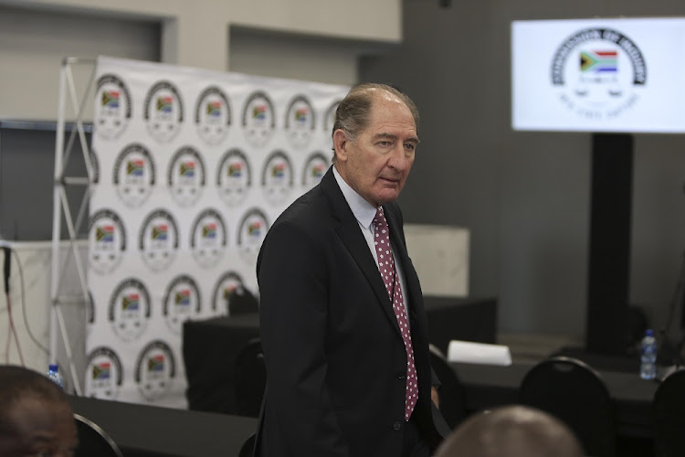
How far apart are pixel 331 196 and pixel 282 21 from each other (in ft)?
47.9

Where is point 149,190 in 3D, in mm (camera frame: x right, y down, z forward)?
(-1298, -255, 13555)

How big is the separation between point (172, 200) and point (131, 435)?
7503 millimetres

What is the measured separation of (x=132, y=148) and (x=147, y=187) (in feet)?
1.26

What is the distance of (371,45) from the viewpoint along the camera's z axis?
70.9 ft

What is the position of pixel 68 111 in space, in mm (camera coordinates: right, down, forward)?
(-2298, -983, 16885)

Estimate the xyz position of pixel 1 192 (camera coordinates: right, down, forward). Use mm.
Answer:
(-2838, -300, 16779)

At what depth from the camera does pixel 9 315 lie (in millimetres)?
12759

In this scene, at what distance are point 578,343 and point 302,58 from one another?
160 inches

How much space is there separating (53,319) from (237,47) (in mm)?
7210

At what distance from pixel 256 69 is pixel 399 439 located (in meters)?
15.8

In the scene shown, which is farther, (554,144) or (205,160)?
(554,144)

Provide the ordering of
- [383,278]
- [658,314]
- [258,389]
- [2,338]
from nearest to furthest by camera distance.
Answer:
[383,278], [258,389], [2,338], [658,314]

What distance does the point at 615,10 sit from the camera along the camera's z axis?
20420 millimetres

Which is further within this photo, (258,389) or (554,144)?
(554,144)

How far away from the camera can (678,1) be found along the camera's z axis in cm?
1977

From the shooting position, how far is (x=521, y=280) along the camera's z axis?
2147cm

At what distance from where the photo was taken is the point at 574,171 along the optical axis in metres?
21.0

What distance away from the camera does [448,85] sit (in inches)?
889

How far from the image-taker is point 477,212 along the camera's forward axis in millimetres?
22119

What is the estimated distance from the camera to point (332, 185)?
4646mm

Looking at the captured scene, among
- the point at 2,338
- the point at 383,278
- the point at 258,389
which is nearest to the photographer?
the point at 383,278

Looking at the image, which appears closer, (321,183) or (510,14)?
(321,183)
